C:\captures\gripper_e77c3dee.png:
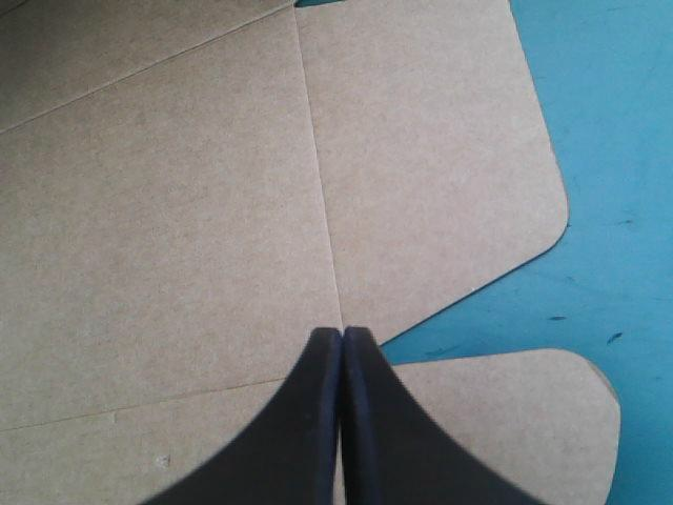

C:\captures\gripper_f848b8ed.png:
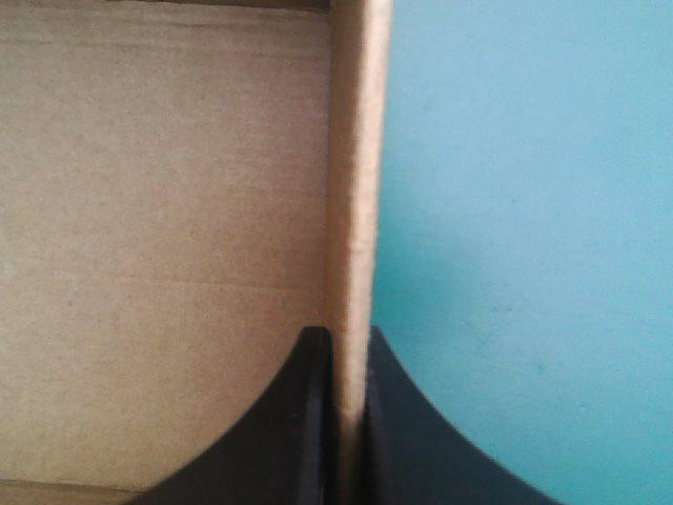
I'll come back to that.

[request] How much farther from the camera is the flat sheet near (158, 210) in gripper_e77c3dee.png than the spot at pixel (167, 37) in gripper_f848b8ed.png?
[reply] 0.111 m
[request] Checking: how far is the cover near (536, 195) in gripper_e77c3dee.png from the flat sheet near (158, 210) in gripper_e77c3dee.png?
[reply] 0.186 m
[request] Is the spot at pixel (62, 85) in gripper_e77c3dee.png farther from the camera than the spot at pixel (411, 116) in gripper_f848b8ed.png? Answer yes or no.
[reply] yes
